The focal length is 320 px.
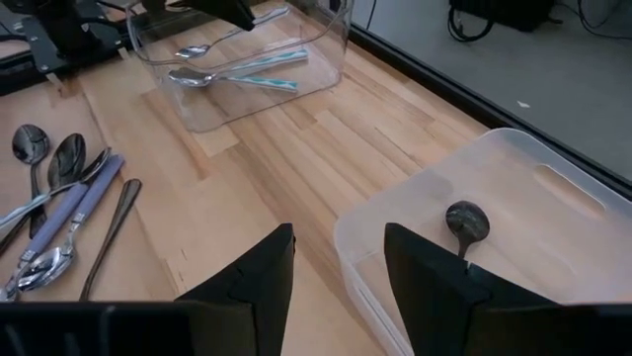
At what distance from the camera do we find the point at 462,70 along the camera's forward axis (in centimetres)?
181.9

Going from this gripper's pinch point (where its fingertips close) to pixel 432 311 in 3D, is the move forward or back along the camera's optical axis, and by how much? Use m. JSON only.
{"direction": "back", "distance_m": 0.034}

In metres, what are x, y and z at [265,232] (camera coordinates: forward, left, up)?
(0.319, 0.048, -0.053)

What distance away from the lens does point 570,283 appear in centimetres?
27.5

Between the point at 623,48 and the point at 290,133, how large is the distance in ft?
8.115

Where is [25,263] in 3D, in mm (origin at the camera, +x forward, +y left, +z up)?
(297, 271, -79)

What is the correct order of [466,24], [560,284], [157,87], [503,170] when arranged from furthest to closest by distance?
[466,24], [157,87], [503,170], [560,284]

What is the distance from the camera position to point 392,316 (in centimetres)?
26.5

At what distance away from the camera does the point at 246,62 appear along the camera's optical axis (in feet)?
1.548

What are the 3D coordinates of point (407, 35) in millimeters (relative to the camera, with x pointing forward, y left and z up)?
(2073, -614, 941)

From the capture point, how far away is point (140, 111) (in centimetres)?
44.2

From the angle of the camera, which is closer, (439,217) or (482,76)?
(439,217)

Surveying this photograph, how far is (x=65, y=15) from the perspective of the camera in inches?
18.22

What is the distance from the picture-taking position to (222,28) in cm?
57.1

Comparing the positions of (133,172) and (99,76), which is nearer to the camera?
(133,172)

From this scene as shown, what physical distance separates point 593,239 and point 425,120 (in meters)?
0.211

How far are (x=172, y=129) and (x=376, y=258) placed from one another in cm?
30.5

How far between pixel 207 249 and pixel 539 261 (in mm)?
310

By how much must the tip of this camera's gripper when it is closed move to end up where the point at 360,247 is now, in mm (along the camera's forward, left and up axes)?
(196, -35, -46)

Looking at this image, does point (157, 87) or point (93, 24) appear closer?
point (157, 87)

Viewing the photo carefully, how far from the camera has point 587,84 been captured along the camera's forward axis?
169.4 centimetres

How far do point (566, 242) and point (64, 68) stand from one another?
684mm

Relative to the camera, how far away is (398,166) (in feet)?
1.193

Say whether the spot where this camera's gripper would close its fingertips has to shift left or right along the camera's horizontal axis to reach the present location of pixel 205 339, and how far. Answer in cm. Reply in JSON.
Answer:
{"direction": "left", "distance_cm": 2.2}

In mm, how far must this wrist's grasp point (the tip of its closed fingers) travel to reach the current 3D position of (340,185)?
242

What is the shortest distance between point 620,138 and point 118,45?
1.971m

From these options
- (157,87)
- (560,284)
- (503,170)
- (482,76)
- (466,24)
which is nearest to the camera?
(560,284)
